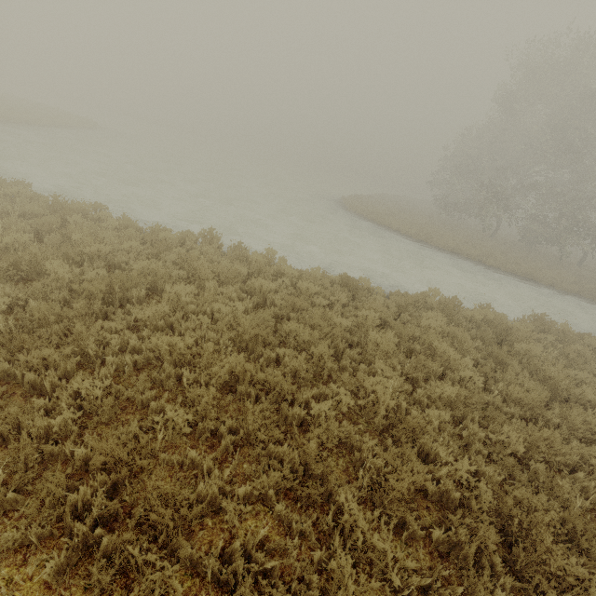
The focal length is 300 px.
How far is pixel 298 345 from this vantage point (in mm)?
6691

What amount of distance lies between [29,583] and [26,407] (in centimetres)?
180

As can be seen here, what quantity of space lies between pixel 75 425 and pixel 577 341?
47.5 ft

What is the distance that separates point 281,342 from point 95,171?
56.6 feet

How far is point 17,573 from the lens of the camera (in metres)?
2.66

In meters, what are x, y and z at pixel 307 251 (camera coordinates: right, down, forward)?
(0.45, -2.12, 13.71)

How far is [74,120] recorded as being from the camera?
3030 cm

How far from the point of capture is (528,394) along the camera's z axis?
6.29 m

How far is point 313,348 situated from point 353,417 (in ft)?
4.62

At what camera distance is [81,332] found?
4.75m

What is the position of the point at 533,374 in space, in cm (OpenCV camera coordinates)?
(622, 203, 789)

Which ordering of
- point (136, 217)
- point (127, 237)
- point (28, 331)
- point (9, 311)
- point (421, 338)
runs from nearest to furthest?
point (28, 331) → point (9, 311) → point (421, 338) → point (127, 237) → point (136, 217)

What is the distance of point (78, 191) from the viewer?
43.2 ft

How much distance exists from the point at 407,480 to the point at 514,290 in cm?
1704

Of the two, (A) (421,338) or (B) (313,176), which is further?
(B) (313,176)

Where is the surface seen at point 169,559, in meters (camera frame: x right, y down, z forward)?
(-1.30, 2.62, 2.99)

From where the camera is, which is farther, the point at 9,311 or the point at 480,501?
the point at 9,311

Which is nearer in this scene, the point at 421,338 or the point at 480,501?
the point at 480,501

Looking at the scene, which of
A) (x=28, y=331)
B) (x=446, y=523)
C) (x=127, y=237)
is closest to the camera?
(x=446, y=523)

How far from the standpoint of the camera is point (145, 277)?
6.69 m

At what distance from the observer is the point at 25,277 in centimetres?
638

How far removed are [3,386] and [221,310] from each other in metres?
3.52
